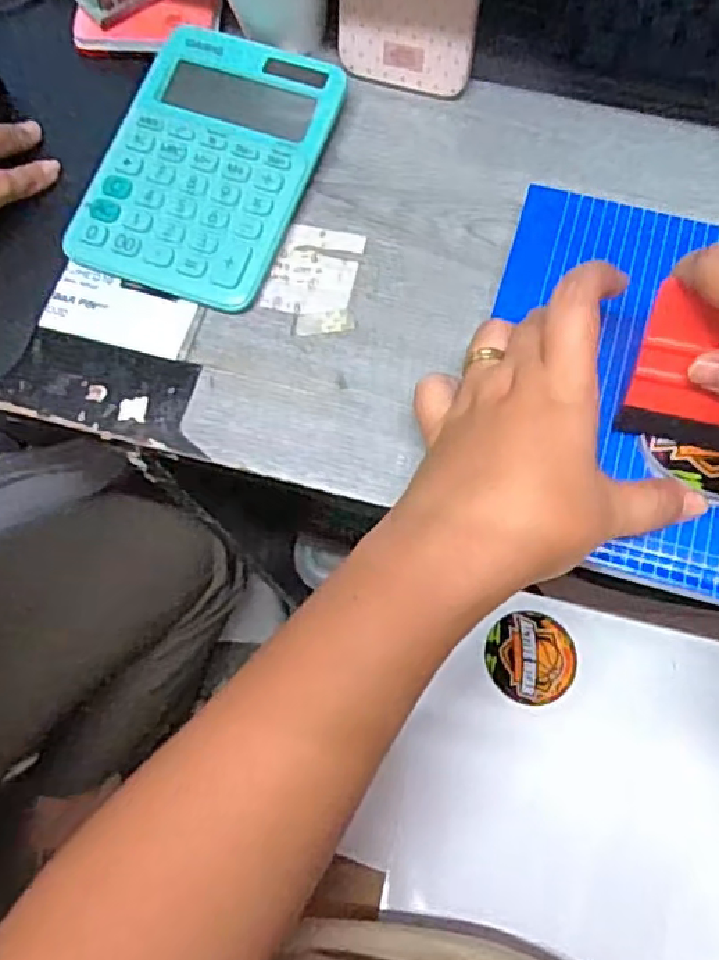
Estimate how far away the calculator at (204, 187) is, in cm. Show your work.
Endpoints: (260, 43), (150, 291)
Actual size ≈ 14.2 cm
Size in pixels = sqrt((260 - 150)^2 + (291 - 43)^2) = 271 px
Focal length ≈ 790 px
Distance = focal length * actual size / size in pixels = 790 * 14.2 / 271 = 41.4 cm
